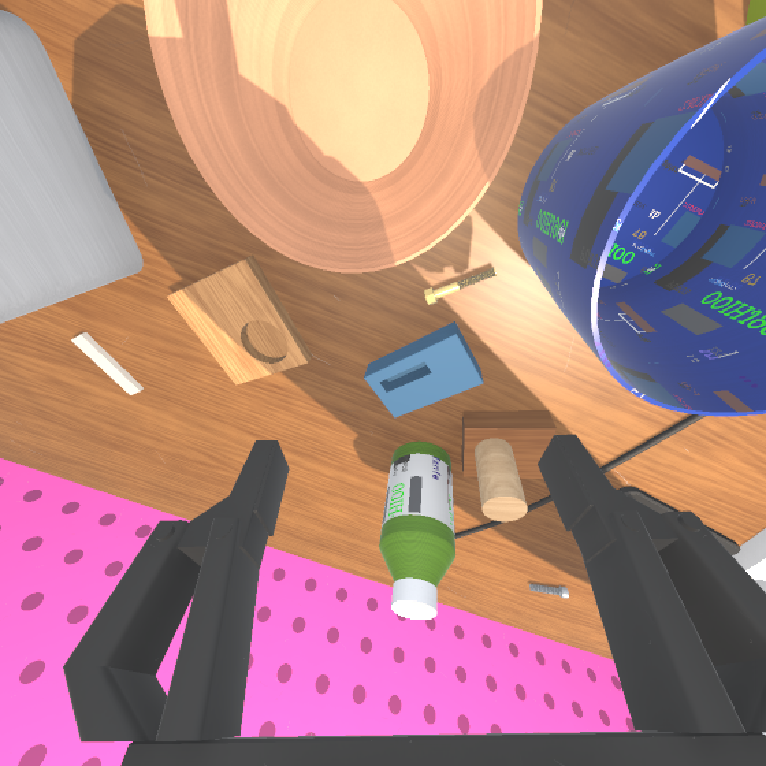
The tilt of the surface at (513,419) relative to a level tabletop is 90°.
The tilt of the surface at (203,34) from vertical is 39°.
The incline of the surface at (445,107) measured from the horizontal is 50°.
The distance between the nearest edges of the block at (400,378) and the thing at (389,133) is 7 cm.
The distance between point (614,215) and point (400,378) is 17 cm.
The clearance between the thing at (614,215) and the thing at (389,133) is 2 cm.
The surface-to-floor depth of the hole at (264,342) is 1 cm.
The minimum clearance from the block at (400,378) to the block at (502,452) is 3 cm.
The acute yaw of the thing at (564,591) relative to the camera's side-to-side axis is 2°.
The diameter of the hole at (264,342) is 4 cm.
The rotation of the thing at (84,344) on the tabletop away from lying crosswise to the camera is 65°.
